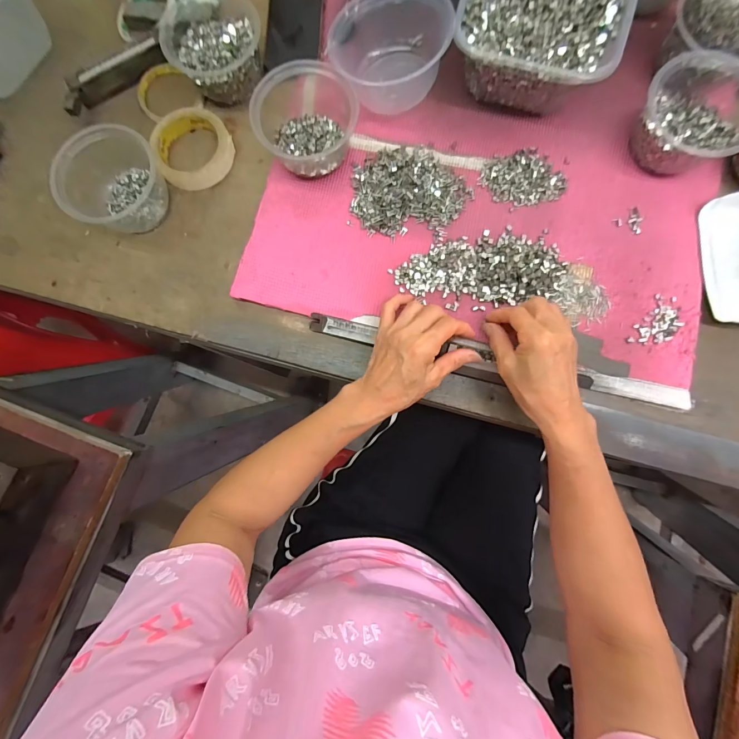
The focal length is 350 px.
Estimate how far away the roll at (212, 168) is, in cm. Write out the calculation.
Edge pixels: (151, 149), (235, 149)
True span ≈ 10.5 cm
Apparent span = 235 - 151 = 84 px
Depth = focal length * true span / apparent span = 350 * 10.5 / 84 = 43.8 cm
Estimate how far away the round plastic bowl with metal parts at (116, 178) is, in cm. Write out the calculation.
Edge pixels: (48, 184), (167, 184)
True span ≈ 13.9 cm
Apparent span = 167 - 48 = 119 px
Depth = focal length * true span / apparent span = 350 * 13.9 / 119 = 40.9 cm
